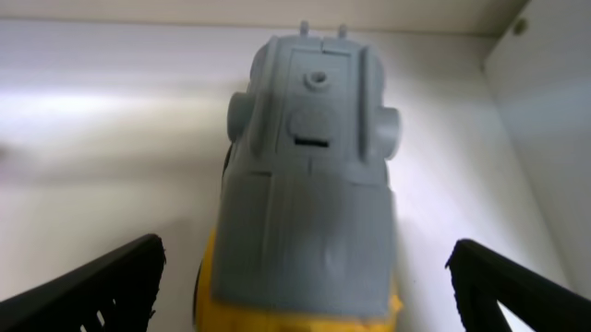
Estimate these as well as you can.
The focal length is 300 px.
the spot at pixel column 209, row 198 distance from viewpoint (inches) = 5.4
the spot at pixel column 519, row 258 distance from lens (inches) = 5.0
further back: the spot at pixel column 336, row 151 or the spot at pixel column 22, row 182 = spot at pixel column 22, row 182
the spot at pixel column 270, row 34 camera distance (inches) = 7.6
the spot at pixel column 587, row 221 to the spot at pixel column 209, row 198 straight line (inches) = 6.2
